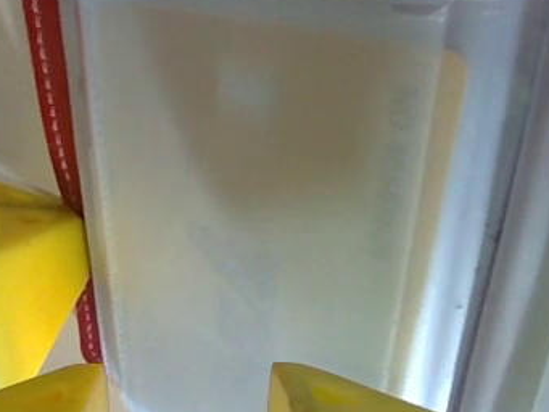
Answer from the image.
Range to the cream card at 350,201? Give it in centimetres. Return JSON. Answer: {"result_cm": 8.6}
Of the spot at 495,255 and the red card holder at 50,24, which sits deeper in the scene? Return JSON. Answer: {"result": "red card holder at 50,24"}
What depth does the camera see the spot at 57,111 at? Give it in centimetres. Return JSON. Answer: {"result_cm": 11.5}
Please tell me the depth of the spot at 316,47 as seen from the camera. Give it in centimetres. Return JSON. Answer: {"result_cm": 7.9}
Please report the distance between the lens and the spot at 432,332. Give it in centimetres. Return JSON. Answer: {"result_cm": 8.9}
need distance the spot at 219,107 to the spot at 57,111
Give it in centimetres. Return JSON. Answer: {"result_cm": 4.2}
